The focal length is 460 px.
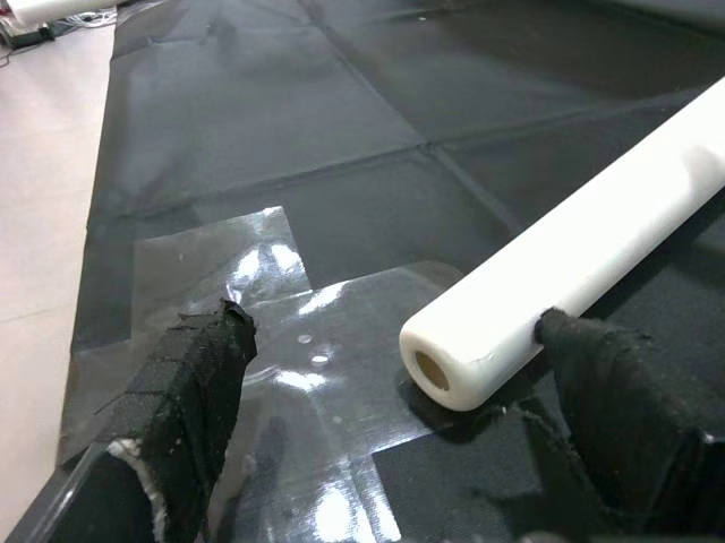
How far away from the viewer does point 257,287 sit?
175 mm

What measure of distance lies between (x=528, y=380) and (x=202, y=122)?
0.793 feet

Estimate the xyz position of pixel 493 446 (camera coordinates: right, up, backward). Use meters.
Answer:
(0.033, -0.045, -0.119)

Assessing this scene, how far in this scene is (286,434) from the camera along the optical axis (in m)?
0.124

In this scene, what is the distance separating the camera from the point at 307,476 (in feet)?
0.379

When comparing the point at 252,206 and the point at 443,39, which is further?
the point at 443,39

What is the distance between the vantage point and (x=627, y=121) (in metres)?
0.248

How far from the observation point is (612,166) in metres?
0.153

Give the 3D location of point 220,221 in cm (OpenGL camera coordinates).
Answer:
(-6.7, 2.3, -21.1)

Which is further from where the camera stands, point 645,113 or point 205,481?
point 645,113

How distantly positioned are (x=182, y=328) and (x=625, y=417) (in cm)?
7.8

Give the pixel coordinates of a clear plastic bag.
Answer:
(261,282)

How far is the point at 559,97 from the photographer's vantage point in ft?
0.900

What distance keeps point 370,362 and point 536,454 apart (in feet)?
0.170

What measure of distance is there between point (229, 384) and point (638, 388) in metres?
0.071

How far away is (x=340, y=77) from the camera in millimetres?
317

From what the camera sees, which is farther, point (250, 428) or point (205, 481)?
point (250, 428)

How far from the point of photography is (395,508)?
109 millimetres
